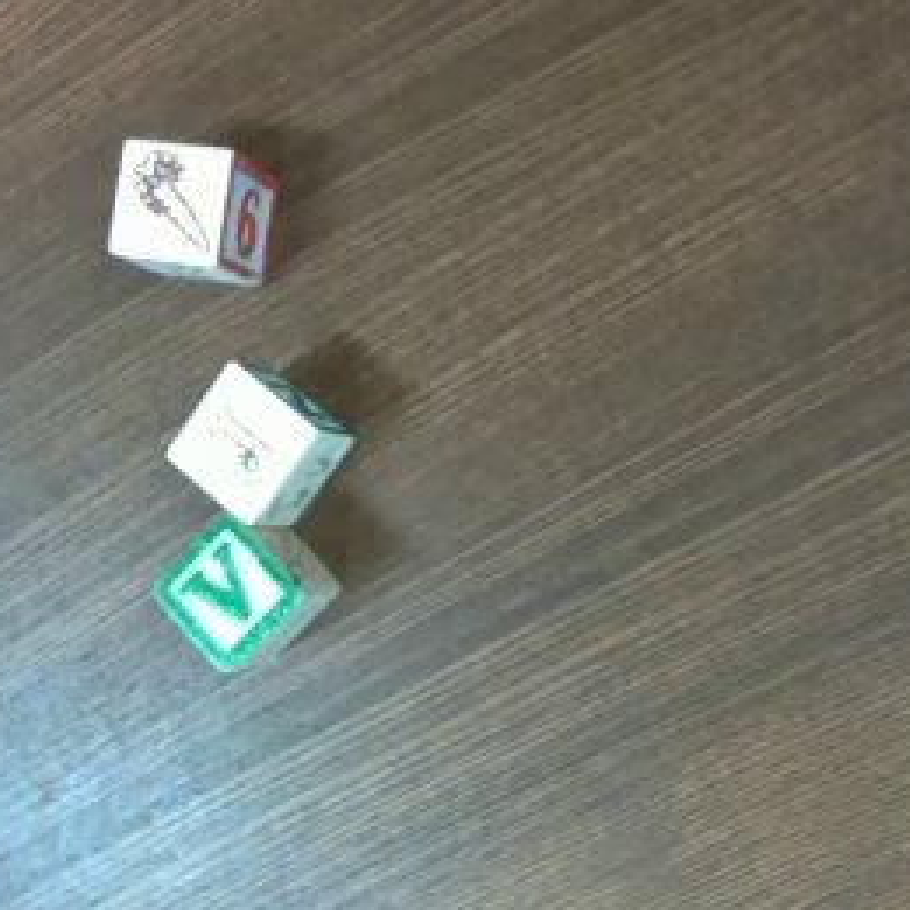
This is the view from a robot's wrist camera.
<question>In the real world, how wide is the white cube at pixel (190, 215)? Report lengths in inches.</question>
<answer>1.5 inches or so.</answer>
